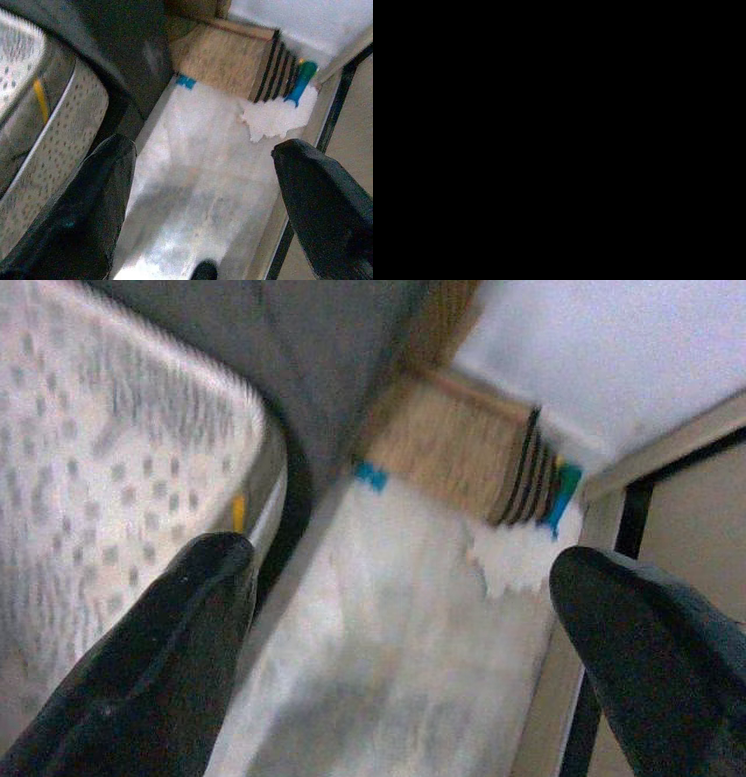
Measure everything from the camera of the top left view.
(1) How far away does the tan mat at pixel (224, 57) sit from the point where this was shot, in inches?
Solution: 28.5
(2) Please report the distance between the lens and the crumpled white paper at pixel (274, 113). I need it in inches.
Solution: 29.4
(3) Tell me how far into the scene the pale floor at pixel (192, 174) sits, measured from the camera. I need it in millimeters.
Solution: 716
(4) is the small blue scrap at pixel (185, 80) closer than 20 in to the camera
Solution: No.
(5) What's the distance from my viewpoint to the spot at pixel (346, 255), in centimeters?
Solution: 6.1
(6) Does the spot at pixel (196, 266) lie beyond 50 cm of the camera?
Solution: Yes.
